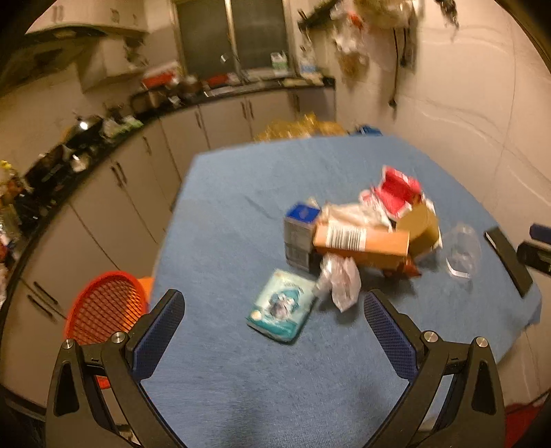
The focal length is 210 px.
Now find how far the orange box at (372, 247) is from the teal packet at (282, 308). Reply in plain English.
Best guess: 0.112 m.
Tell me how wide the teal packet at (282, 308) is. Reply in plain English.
About 0.058 m.
